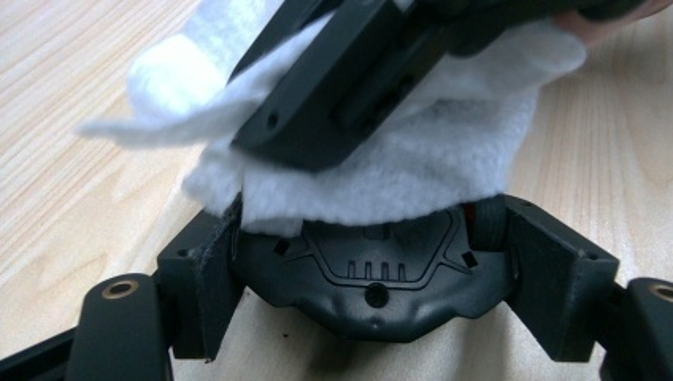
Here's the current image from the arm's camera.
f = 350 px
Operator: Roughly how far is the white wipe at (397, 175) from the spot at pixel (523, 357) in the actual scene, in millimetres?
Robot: 61 mm.
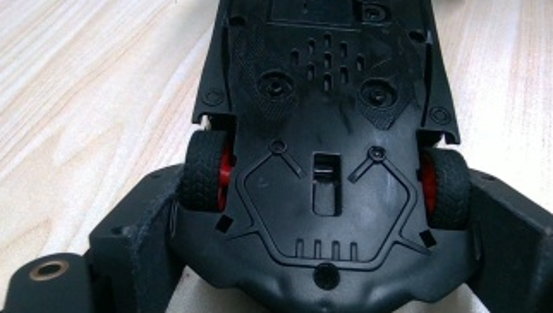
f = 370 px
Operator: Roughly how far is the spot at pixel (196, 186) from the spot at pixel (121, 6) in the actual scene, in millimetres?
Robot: 146 mm.
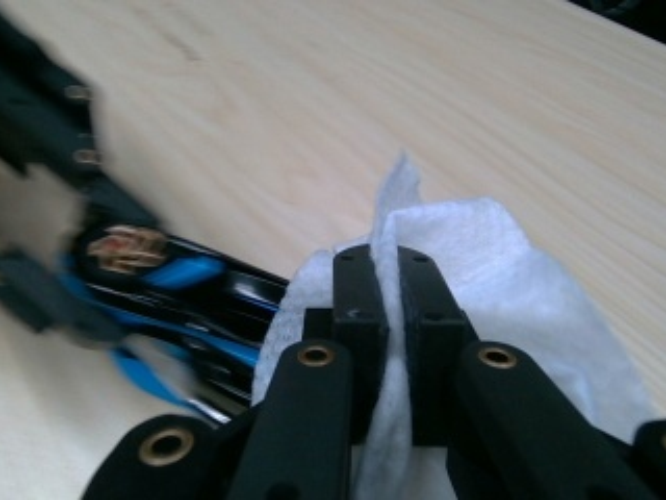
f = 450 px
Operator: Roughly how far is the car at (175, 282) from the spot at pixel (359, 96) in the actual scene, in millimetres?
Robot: 200 mm.
